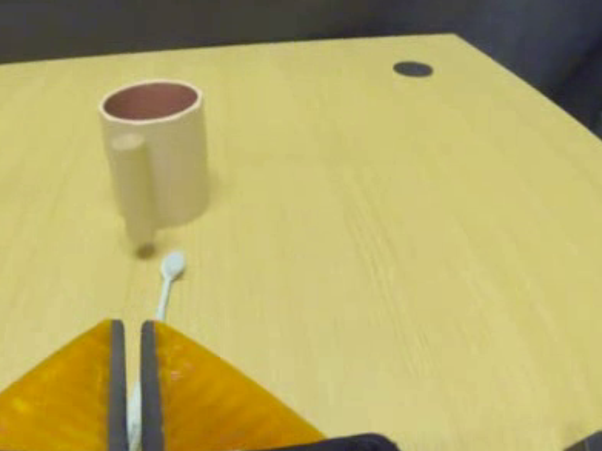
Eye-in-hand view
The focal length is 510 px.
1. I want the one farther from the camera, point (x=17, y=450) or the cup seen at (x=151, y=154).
The cup seen at (x=151, y=154).
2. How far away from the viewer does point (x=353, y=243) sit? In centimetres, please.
About 35.8 centimetres.
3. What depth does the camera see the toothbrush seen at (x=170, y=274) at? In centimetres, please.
About 32.4 centimetres.
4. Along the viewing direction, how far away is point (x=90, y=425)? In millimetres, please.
About 92 millimetres.
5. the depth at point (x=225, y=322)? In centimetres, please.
About 29.9 centimetres.
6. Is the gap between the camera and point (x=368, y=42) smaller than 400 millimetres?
Nope.
